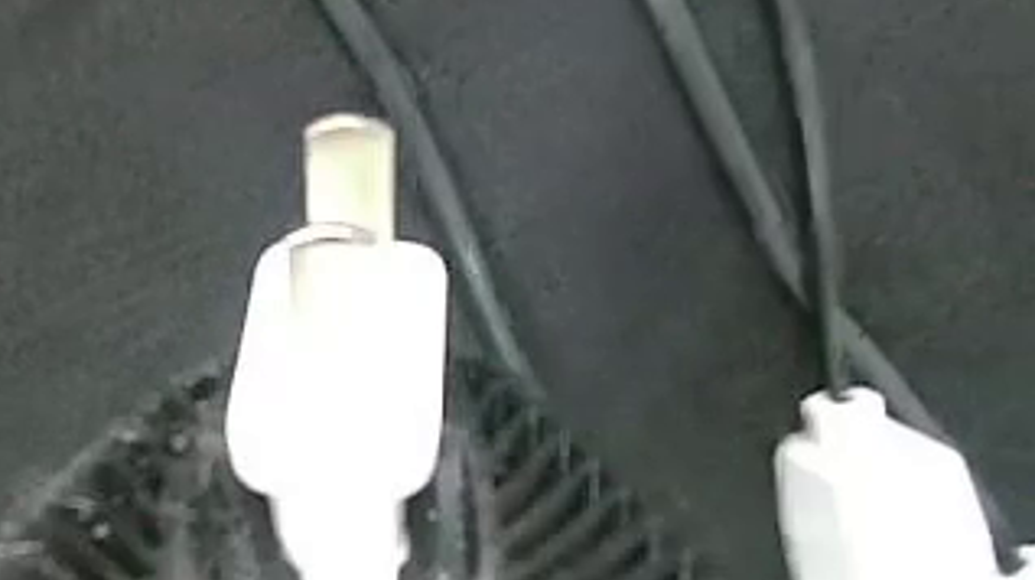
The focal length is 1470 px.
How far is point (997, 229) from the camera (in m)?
0.237
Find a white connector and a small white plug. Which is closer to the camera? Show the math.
White connector: pixel (896, 565), depth ≈ 21.3 cm
Small white plug: pixel (336, 386), depth ≈ 12.1 cm
Comparison: 12.1 < 21.3
Closer to the camera: small white plug
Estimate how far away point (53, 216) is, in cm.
19.8
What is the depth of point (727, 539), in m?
0.235
